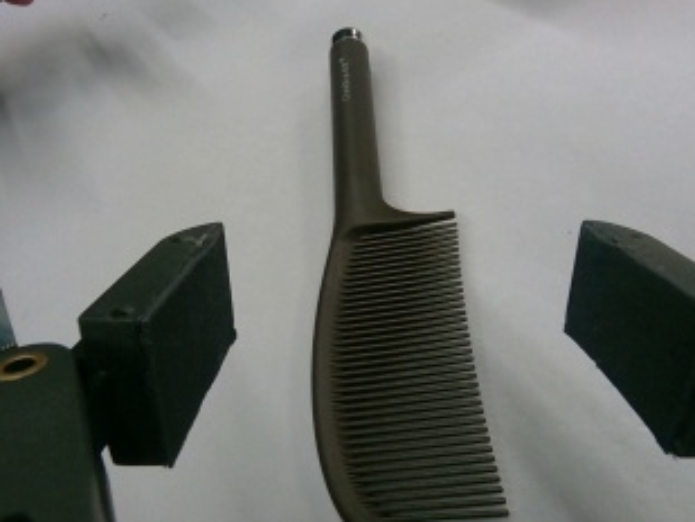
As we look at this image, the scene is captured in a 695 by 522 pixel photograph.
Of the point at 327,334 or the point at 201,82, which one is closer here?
the point at 327,334

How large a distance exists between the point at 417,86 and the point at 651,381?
0.18 meters

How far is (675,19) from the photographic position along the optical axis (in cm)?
20.2

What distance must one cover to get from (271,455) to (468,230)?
0.10 m

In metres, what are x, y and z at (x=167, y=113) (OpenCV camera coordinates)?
(-0.101, -0.083, 0.279)

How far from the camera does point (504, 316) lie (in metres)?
0.15

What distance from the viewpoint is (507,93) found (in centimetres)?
20.8

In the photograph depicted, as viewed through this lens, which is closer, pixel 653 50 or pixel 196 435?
pixel 196 435

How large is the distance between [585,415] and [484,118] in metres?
0.13

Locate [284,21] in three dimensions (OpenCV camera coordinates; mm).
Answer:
(-38, -144, 296)

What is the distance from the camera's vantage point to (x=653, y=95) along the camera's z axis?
0.18m

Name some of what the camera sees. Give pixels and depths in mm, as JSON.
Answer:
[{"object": "comb", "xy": [401, 365], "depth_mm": 150}]

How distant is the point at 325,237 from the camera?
194mm

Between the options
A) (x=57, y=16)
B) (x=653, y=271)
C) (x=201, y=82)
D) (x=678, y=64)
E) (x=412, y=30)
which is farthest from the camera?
(x=57, y=16)

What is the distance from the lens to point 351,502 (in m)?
0.13

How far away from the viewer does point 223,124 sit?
0.842ft

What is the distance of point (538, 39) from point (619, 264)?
0.566 feet

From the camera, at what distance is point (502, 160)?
18.8cm
